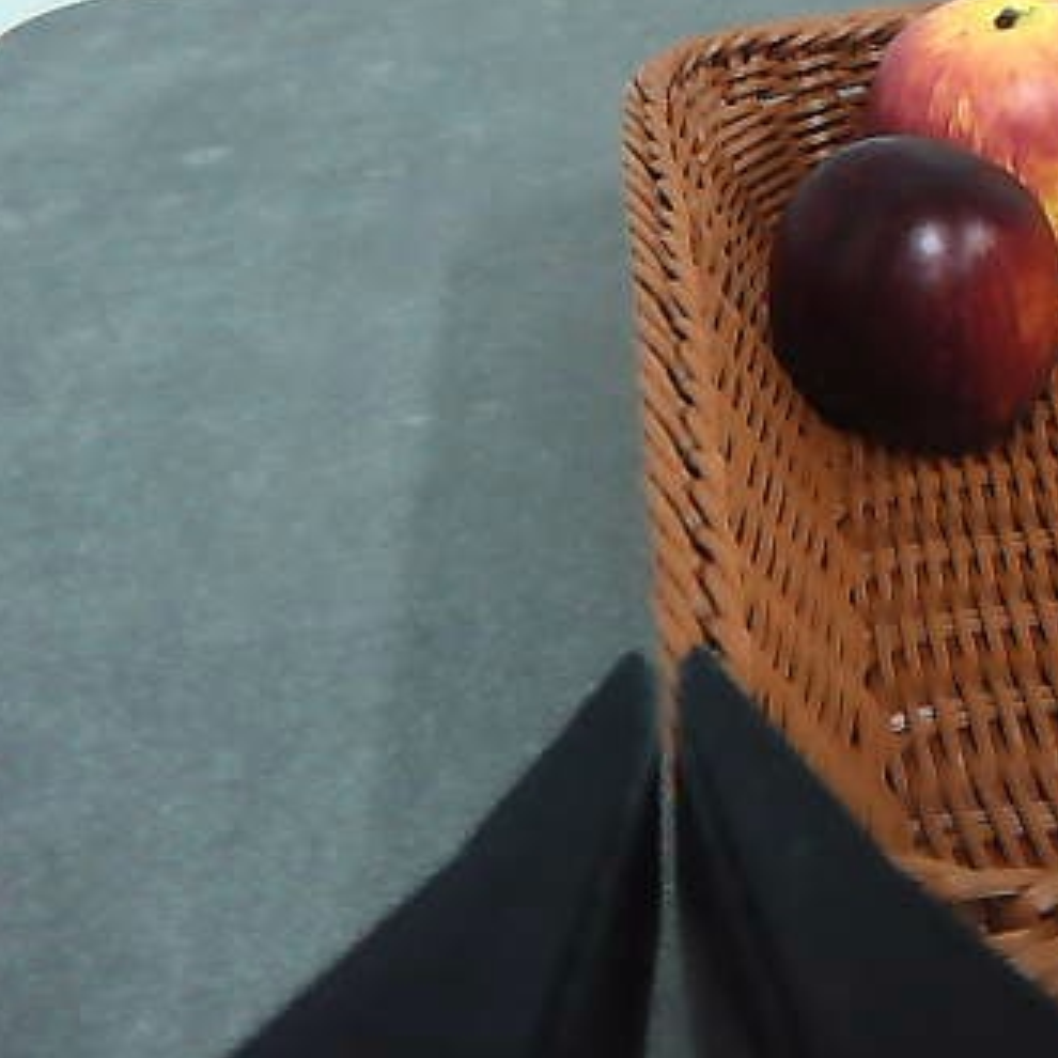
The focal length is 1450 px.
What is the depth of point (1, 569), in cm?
33.6
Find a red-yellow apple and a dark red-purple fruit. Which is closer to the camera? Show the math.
Red-yellow apple: at (1017, 72), depth ≈ 33.1 cm
Dark red-purple fruit: at (918, 270), depth ≈ 29.4 cm
Compare the depths: 29.4 < 33.1
Closer to the camera: dark red-purple fruit
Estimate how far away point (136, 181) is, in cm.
51.1
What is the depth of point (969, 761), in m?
0.252
